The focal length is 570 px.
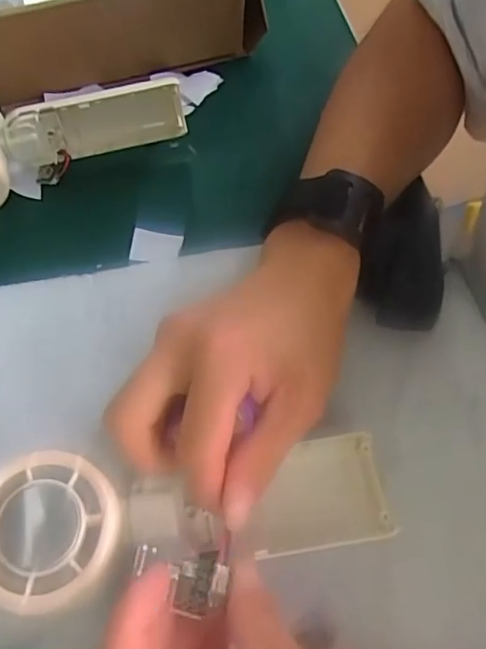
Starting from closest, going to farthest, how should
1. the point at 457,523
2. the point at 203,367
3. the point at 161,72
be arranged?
the point at 203,367
the point at 457,523
the point at 161,72

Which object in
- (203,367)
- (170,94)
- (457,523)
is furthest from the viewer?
(170,94)

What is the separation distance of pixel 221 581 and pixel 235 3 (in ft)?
1.139

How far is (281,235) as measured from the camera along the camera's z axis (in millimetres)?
286

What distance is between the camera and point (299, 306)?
9.21 inches

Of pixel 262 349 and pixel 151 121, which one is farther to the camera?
pixel 151 121

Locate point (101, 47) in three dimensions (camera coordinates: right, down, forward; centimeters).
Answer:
(-9.4, -18.4, 35.7)

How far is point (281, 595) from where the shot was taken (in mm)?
259

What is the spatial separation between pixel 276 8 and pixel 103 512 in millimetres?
395

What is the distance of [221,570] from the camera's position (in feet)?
0.716

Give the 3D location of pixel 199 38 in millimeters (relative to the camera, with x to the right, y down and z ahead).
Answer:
(-31, -200, 380)

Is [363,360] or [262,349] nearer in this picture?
[262,349]

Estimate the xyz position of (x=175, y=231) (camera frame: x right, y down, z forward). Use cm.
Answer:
(-4.2, -5.8, 34.4)

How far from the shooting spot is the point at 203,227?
1.124 ft

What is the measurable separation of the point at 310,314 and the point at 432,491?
0.110 metres

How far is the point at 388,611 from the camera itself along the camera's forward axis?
25.8 cm

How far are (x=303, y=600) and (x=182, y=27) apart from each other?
34.6 centimetres

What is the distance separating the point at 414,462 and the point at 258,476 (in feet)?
0.309

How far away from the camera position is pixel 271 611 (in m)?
0.209

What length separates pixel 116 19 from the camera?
344mm

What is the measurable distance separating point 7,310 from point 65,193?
0.091m

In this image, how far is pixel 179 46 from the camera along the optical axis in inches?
14.97

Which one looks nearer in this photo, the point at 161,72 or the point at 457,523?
the point at 457,523
